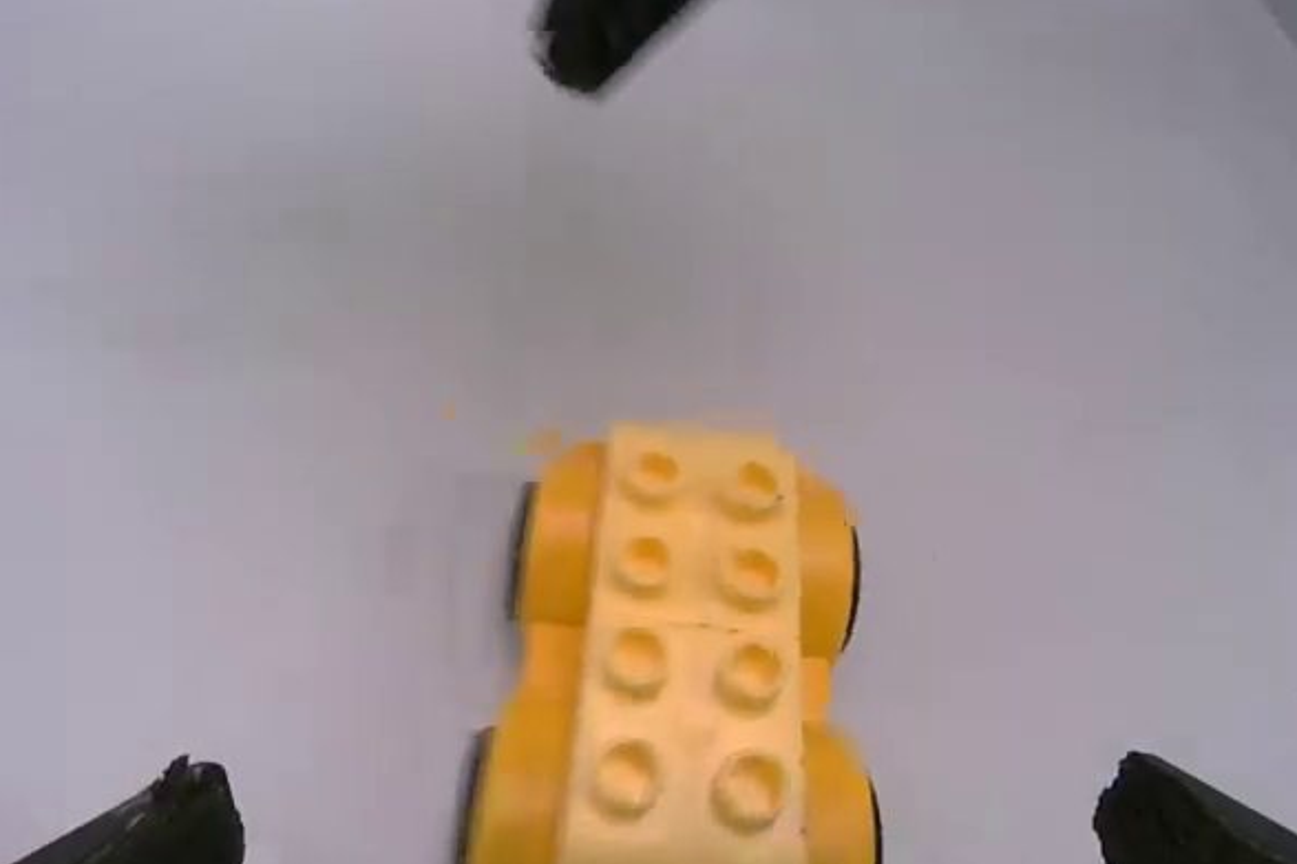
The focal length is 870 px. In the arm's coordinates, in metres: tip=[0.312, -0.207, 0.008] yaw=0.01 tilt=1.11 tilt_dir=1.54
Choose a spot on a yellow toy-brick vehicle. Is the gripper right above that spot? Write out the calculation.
Yellow toy-brick vehicle: pixel (692, 714)
Where the gripper would land: (649, 843)
Error right in the picture ≈ 0.006 m
Error up in the picture ≈ 0.017 m
Picture right, in the arm's axes = (cos(yaw), sin(yaw)) = (cos(0.01), sin(0.01)) = (1.000, 0.010)
Picture up, in the arm's axes = (-sin(yaw), cos(yaw)) = (-0.010, 1.000)
Move = error right × picture right + error up × picture up = 0.006 × (1.000, 0.010) + 0.017 × (-0.010, 1.000) = (0.006, 0.017) m
Target = tip + move = (0.312, -0.207) + (0.006, 0.017) = (0.318, -0.190) m
Distance to move = √(0.006² + 0.017²) = 0.018 m
Lined up (within 0.02 m)? 0.018 < 0.02, so yes
